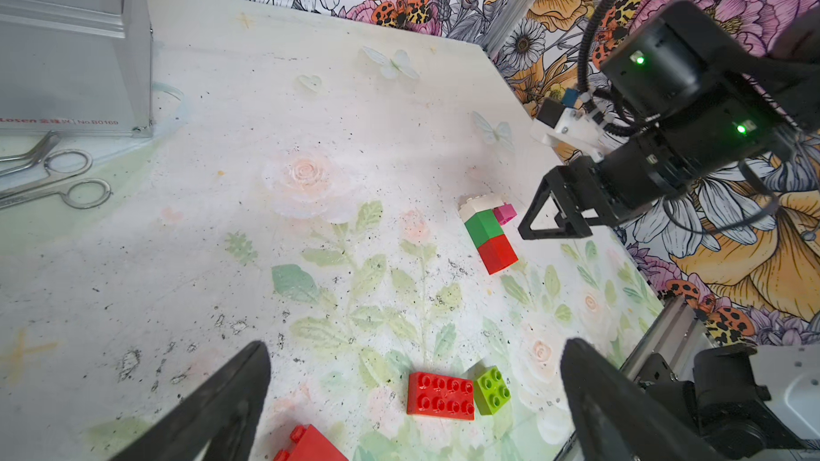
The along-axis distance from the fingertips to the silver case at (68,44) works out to 0.179m.
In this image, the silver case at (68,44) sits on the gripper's left.
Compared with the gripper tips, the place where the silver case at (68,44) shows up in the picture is higher.
